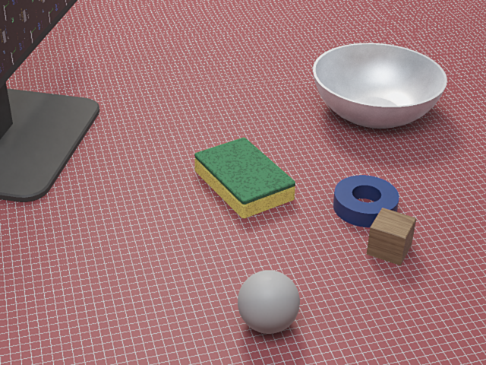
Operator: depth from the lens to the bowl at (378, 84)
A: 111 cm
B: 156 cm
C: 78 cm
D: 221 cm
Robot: A
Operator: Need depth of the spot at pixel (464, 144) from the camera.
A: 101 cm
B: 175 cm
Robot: A
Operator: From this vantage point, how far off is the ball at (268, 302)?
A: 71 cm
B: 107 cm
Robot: A
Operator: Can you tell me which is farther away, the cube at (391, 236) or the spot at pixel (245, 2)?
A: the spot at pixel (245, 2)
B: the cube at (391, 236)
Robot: A
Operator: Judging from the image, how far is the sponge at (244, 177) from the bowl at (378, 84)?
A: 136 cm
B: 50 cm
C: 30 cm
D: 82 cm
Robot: C
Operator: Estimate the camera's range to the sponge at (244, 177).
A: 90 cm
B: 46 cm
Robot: A
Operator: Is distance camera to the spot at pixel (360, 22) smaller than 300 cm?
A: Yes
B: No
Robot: A
